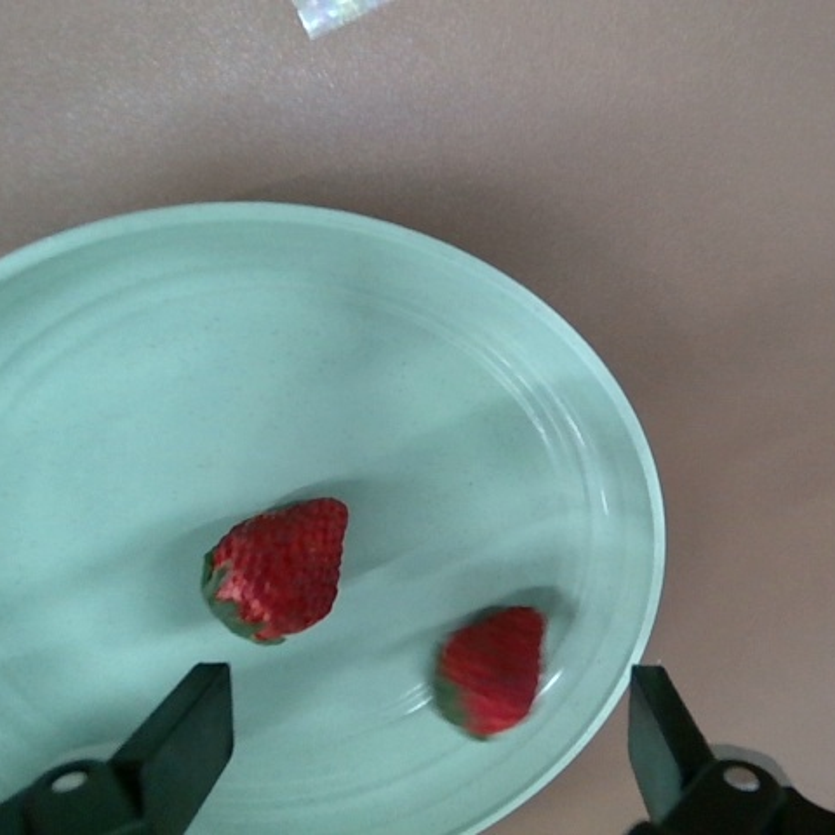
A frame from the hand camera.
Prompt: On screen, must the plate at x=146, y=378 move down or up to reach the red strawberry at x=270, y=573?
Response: down

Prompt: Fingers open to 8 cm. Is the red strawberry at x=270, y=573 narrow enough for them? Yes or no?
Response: yes

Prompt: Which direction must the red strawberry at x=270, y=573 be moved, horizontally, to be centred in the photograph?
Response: right

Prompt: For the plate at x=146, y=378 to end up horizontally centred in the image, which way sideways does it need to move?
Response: right

